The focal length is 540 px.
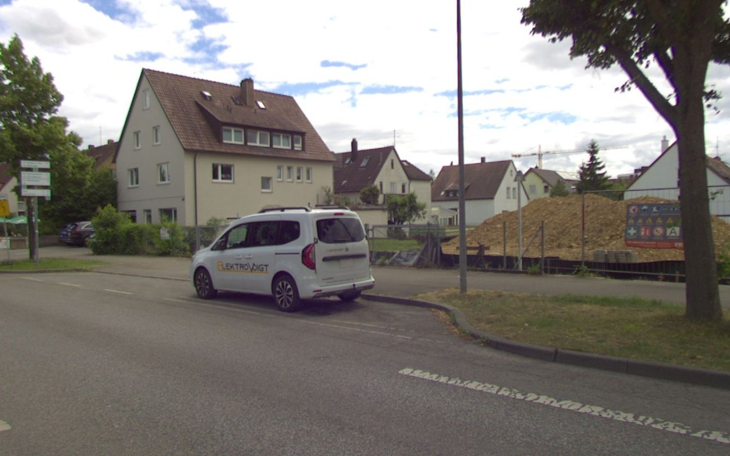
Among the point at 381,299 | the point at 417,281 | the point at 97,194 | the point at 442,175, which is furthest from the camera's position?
the point at 442,175

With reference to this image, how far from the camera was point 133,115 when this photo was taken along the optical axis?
40.1 meters

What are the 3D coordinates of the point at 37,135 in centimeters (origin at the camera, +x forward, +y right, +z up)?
(2117, -1321, 362)

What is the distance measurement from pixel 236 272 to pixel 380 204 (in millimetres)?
43404

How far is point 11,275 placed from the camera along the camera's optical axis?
61.7 ft

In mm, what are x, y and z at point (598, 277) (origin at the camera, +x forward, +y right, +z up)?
(12794, 5315, -1102)

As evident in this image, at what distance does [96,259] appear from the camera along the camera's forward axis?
25.0 meters

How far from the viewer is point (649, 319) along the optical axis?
24.1ft

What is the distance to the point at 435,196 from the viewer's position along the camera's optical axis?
2876 inches

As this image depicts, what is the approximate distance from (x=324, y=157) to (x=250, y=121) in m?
7.37

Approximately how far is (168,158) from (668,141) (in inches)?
2028

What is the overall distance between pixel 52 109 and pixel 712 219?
981 inches

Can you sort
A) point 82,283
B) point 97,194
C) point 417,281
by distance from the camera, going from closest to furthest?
point 417,281 < point 82,283 < point 97,194

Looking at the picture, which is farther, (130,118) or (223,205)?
(130,118)

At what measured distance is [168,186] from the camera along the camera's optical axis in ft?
121

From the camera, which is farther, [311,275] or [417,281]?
[417,281]

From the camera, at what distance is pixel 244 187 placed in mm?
39188

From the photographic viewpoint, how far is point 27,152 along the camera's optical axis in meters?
21.7

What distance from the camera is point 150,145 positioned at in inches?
1512

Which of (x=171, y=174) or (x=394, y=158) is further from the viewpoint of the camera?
(x=394, y=158)

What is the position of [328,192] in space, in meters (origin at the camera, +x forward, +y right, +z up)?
(45.22, -3.10, 2.87)

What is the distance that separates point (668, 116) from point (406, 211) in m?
43.1

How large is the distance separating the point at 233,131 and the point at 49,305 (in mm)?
29424
